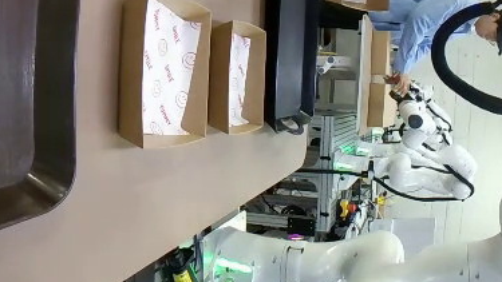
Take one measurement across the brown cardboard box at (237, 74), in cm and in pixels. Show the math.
Real size ≈ 15.6 cm
Edges: (235, 134), (239, 22)
Apparent size = √((239 - 235)² + (134 - 22)²) = 112 px
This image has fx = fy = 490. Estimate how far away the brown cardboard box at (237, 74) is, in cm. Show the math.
Distance from the camera = focal length × real size / apparent size = 490 × 15.6 / 112 = 68.2 cm
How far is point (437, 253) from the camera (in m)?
0.919
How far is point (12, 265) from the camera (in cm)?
29.6
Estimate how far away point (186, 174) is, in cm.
56.8
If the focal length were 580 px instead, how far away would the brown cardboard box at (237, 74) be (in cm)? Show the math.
Distance from the camera = focal length × real size / apparent size = 580 × 15.6 / 112 = 80.8 cm
